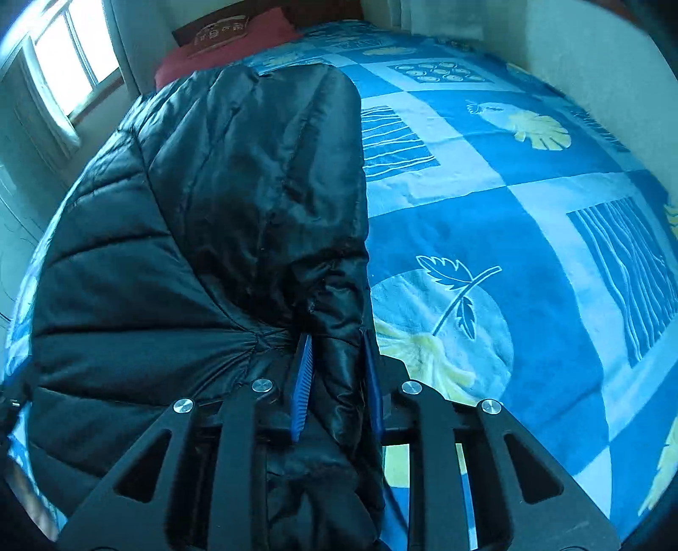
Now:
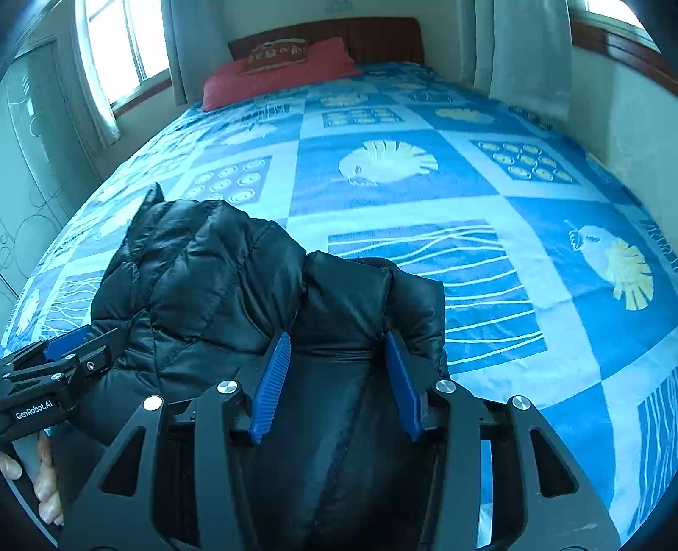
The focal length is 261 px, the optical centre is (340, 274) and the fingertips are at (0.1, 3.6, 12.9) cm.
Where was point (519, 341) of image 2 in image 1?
[413, 162]
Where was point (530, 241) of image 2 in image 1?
[425, 111]
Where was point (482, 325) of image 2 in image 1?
[379, 156]
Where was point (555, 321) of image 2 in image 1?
[448, 150]
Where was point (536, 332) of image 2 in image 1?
[428, 156]
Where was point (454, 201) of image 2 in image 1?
[364, 100]
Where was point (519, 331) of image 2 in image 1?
[412, 156]
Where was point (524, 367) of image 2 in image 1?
[417, 175]
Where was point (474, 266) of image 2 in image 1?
[373, 129]
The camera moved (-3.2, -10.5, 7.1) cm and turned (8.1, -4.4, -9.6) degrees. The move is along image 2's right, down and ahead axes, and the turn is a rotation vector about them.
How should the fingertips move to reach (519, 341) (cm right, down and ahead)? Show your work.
Match in image 1: (413, 162)
Lens distortion: too large to triangulate
Estimated depth ≈ 14.7 cm
Right of the camera ≈ 12.6 cm
Down from the camera ≈ 4.7 cm
From the fingertips = (right, down, depth) − fingertips = (12.6, 4.7, 14.7) − (0.1, 3.6, 12.9) = (12.5, 1.1, 1.8) cm
Would closing now pinch that exact spot? no
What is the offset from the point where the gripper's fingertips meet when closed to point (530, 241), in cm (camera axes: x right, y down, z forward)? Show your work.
Match in image 1: (425, 111)
Lens distortion: too large to triangulate
Estimated depth ≈ 20.1 cm
Right of the camera ≈ 18.4 cm
Down from the camera ≈ -3.2 cm
From the fingertips = (right, down, depth) − fingertips = (18.4, -3.2, 20.1) − (0.1, 3.6, 12.9) = (18.3, -6.8, 7.2) cm
Would closing now pinch that exact spot? no
